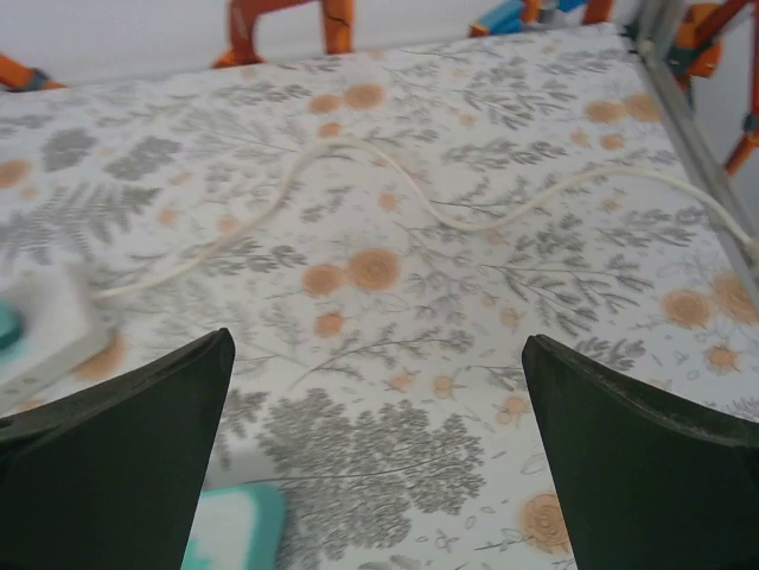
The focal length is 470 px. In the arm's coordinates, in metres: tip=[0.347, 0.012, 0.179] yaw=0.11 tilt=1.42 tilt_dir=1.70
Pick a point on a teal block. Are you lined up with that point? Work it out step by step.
Teal block: at (231, 525)
Spot straight below the gripper: (411, 454)
Error right in the picture ≈ -0.089 m
Error up in the picture ≈ -0.043 m
Picture right, in the arm's axes = (cos(yaw), sin(yaw)) = (cos(0.11), sin(0.11)) = (0.994, 0.110)
Picture up, in the arm's axes = (-sin(yaw), cos(yaw)) = (-0.110, 0.994)
Move = error right * picture right + error up * picture up = -0.089 * (0.994, 0.110) + (-0.043) * (-0.110, 0.994) = (-0.084, -0.053) m
Goal = tip + move = (0.347, 0.012) + (-0.084, -0.053) = (0.263, -0.041) m
Length of the move = sqrt((-0.084)^2 + (-0.053)^2) = 0.099 m
Lined up (within 0.02 m)? 0.099 >= 0.02, so no
